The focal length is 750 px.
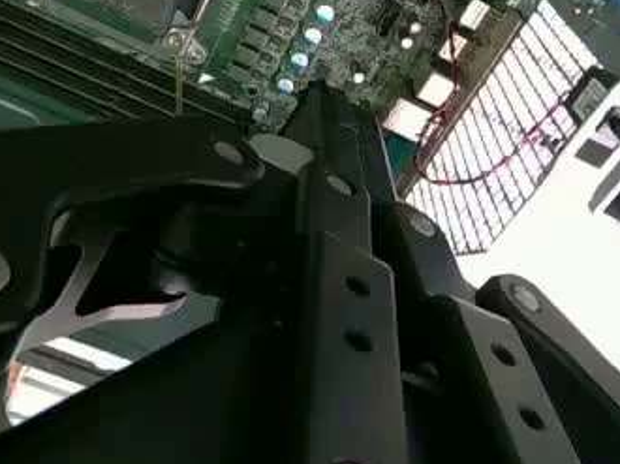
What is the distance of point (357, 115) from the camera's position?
0.159 m

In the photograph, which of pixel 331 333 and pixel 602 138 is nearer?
pixel 331 333

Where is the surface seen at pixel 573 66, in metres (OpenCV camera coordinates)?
(0.090, -0.057, 0.254)

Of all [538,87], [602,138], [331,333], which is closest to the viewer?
[331,333]

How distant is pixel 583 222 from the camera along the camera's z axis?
438mm

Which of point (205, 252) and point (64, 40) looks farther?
point (64, 40)

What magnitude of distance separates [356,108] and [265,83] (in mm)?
211

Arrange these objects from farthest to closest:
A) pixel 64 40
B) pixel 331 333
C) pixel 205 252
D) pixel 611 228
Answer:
pixel 611 228 > pixel 64 40 > pixel 205 252 > pixel 331 333

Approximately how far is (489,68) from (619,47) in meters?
0.102

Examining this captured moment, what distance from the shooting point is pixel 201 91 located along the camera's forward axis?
14.47 inches

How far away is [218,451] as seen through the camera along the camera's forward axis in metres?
0.074

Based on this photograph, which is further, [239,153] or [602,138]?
[602,138]

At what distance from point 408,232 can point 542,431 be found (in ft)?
0.156

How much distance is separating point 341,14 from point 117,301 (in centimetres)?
26.5

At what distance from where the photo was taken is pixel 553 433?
88mm

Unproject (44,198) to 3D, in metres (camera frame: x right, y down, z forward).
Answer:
(-0.032, -0.004, 0.087)

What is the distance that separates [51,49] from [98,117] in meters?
0.041

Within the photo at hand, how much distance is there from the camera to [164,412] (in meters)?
0.075

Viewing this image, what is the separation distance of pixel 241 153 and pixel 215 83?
256 mm

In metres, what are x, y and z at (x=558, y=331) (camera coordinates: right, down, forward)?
(0.039, 0.015, 0.119)

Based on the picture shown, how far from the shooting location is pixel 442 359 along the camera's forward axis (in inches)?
3.95

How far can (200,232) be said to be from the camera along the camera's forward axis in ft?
0.363

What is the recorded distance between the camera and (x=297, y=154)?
0.449 ft
